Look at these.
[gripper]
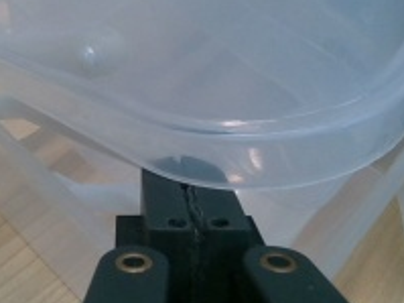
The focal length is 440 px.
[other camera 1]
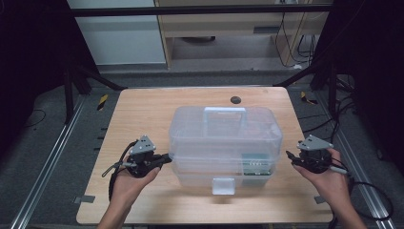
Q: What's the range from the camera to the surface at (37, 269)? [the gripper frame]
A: Approx. 0.230 m.
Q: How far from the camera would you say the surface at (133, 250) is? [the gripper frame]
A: Approx. 0.076 m.
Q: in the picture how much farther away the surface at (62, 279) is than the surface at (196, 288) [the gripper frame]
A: Approx. 0.143 m.
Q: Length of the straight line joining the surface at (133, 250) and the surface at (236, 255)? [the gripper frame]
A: Approx. 0.020 m.
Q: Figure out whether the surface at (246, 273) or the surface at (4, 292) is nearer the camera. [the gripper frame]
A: The surface at (246, 273).
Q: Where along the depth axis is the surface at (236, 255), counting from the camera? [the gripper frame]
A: Approx. 0.083 m.
